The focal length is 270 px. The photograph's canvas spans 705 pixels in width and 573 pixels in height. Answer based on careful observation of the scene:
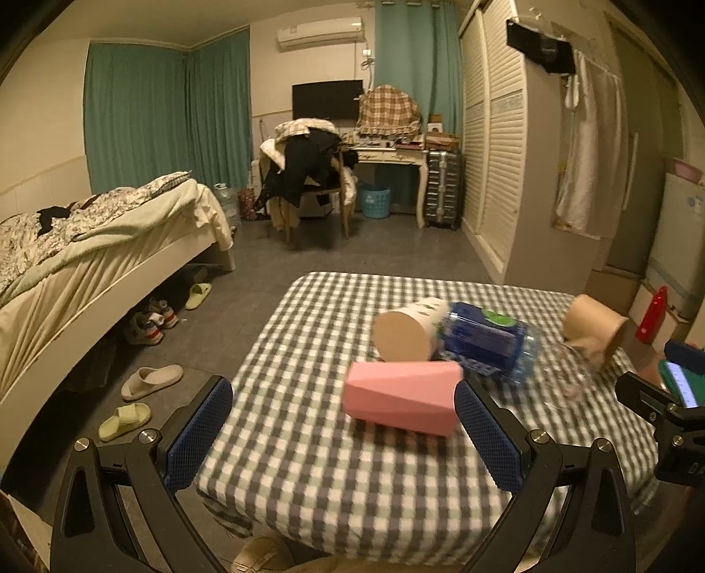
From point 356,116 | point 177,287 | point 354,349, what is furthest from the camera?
point 356,116

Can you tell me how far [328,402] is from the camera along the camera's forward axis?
25.5 cm

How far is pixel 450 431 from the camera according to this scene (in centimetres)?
19.2

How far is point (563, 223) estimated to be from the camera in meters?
1.000

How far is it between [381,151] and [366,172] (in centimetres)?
48.9

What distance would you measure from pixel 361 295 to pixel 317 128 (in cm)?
152.4

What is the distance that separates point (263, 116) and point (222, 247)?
77.93 inches

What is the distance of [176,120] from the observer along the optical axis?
2.298m

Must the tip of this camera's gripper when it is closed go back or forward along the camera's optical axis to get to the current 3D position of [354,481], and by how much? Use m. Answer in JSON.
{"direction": "forward", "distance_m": 0.052}

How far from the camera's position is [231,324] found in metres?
1.203

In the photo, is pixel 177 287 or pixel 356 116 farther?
pixel 356 116

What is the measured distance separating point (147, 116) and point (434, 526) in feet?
11.555

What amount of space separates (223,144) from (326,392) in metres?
3.499

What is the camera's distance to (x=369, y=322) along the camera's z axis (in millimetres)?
362

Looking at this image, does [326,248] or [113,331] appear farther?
[326,248]

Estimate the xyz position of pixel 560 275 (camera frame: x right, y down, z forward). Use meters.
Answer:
(1.219, -0.148, 1.149)

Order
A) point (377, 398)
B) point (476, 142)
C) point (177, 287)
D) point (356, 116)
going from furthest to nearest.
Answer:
point (356, 116) > point (476, 142) > point (177, 287) > point (377, 398)

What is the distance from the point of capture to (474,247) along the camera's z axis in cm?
191.4

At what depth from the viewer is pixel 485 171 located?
5.294 ft

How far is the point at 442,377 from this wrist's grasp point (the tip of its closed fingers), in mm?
108

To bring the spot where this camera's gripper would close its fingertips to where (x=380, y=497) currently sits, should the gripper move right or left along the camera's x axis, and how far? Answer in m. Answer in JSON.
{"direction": "right", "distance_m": 0.030}

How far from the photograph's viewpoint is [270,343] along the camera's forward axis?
1.072 feet

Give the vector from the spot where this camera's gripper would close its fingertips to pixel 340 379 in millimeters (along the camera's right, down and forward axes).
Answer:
(-2, 48, 149)

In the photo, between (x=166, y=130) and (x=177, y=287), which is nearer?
(x=177, y=287)

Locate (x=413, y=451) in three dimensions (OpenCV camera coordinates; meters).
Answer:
(0.061, 0.129, 0.203)

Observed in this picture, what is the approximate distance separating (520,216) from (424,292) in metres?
1.055

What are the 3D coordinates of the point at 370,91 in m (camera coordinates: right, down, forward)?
(0.271, -2.034, 2.033)
